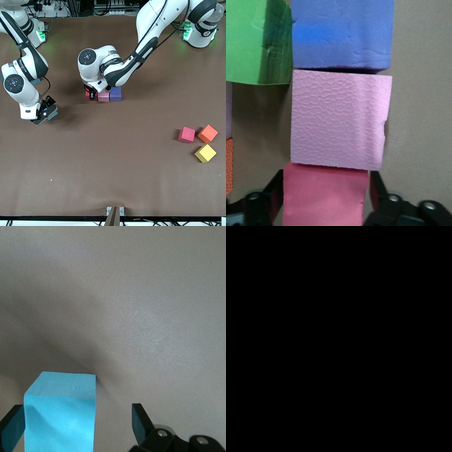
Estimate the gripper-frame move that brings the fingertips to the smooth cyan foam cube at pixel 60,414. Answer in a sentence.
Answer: The end effector reaches the smooth cyan foam cube at pixel 60,414 with its fingertips after moving 1.4cm to the left, 0.2cm down and 1.2cm back.
